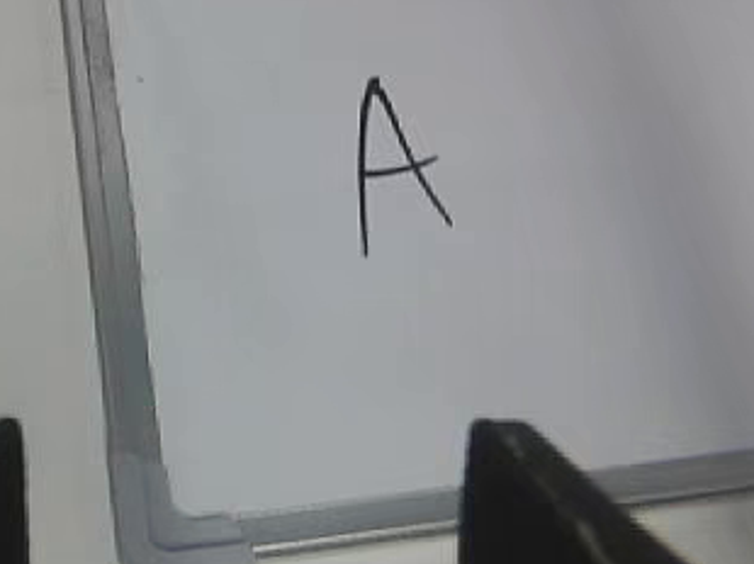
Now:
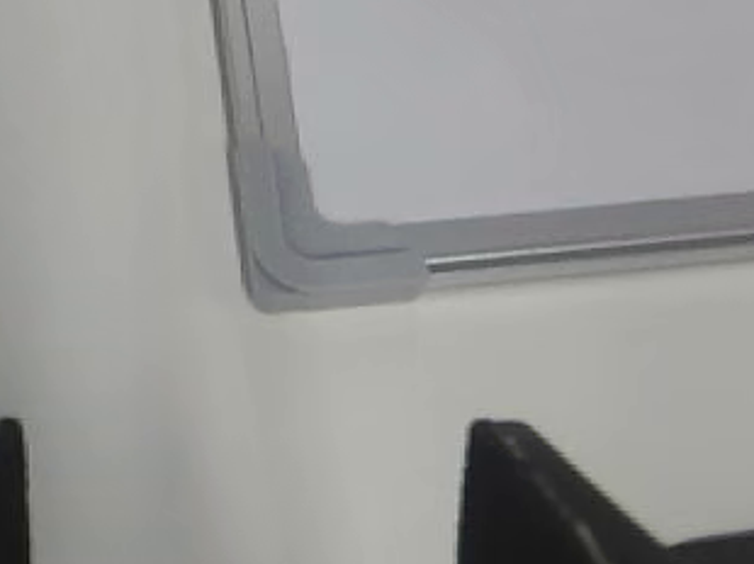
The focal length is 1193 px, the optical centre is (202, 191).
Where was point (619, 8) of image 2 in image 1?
[401, 335]
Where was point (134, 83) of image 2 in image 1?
[36, 398]
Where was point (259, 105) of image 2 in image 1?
[131, 421]
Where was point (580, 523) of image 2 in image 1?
on the gripper
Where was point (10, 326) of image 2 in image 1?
out of view
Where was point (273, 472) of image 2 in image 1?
out of view
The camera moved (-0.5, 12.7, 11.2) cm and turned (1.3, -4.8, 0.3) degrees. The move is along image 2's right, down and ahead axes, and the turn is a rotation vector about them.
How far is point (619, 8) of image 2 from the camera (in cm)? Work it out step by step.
Same point in image 1: (401, 335)
Lens distortion: small
Corrected for the turn = (401, 335) rotated by (-1.3, 4.8, -0.3) degrees = (507, 364)
Disparity in y = 364 - 8 = 356 px
Pixels from centre = 364 - 191 = 173 px
Depth = (focal length · move down - pixels from centre · move ahead) / disparity = (1193 · 12.7 - 173 · 11.2) / 356 = (15151.1 - 1937.6) / 356 = 13213.5 / 356 = 37.1 cm
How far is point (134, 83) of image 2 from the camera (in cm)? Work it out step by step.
Same point in image 1: (36, 398)
Lens distortion: small
Corrected for the turn = (36, 398) rotated by (-1.3, 4.8, -0.3) degrees = (138, 425)
Disparity in y = 425 - 83 = 342 px
Pixels from centre = 425 - 191 = 234 px
Depth = (focal length · move down - pixels from centre · move ahead) / disparity = (1193 · 12.7 - 234 · 11.2) / 342 = (15151.1 - 2620.8) / 342 = 12530.3 / 342 = 36.6 cm
